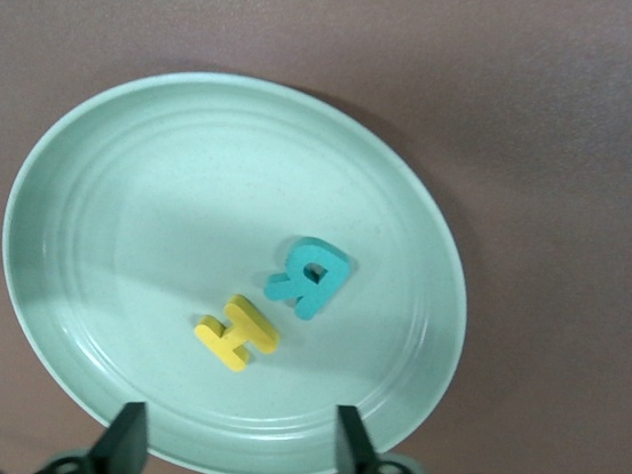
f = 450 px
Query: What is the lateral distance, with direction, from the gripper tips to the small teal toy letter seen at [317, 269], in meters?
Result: right: 0.031
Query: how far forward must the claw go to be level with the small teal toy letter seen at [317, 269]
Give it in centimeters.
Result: 3.4
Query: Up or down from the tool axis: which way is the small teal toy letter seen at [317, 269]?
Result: up
